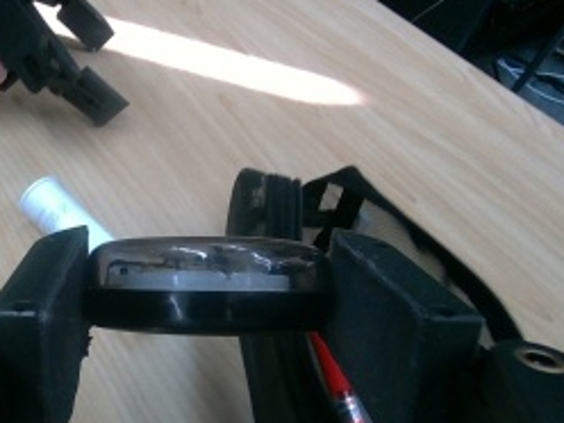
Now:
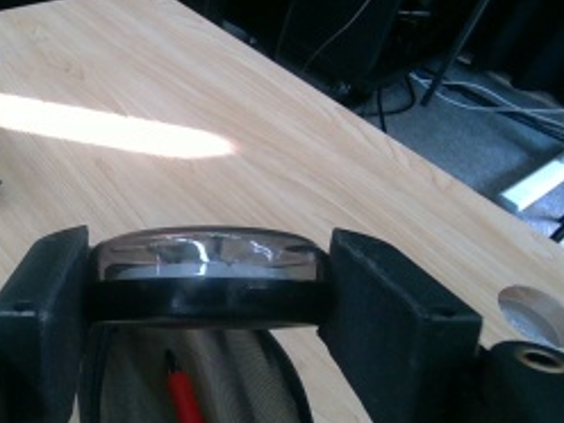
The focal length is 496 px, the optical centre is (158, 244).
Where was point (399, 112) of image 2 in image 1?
hidden
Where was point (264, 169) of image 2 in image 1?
[395, 123]
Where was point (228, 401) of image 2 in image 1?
hidden
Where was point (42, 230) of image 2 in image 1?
[167, 158]
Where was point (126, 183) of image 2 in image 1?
[251, 121]
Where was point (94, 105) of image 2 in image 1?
[213, 41]
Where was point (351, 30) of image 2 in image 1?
[445, 6]
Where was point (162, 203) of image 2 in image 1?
[290, 145]
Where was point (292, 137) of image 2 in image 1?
[423, 94]
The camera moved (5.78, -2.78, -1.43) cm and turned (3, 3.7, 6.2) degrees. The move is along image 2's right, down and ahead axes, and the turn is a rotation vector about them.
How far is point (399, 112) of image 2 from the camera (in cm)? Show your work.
Match in image 1: hidden, so can't triangulate
Depth ~ 159.4 cm
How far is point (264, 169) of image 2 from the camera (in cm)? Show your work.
Match in image 1: (395, 123)
Lens distortion: small
Corrected for the turn = (395, 123) rotated by (-3, -3.7, -6.2) degrees = (342, 131)
Shift in x = 342 - 264 = 78 px
Pixels from centre = 342 - 158 = 184 px
Depth = (focal length * move right - pixels from centre * move ahead) / shift = (496 * 5.78 - 184 * (-1.43)) / 78 = (2866.88 - (-263.12)) / 78 = 3130 / 78 = 40.1 cm
